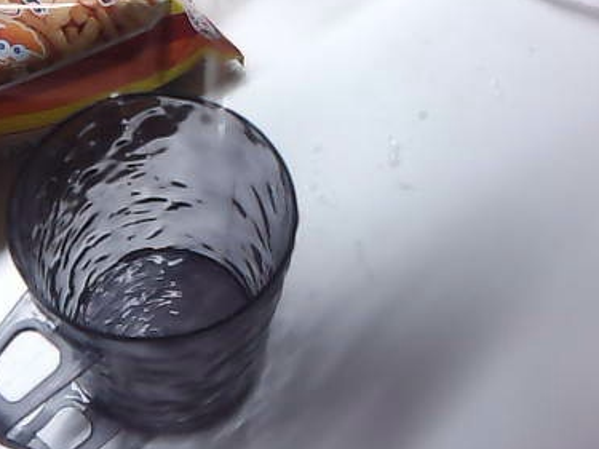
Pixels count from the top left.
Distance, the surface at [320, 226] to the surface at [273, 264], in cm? Approx. 8.9 centimeters.
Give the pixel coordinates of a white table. [475, 213]
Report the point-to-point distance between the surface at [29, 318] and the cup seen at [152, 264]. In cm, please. Approx. 8.8 centimeters.
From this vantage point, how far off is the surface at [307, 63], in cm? Approx. 34.5 centimeters.
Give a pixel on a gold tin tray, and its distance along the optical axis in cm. I don't see the gold tin tray anywhere in the frame.
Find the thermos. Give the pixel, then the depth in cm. I can't find the thermos in this picture.
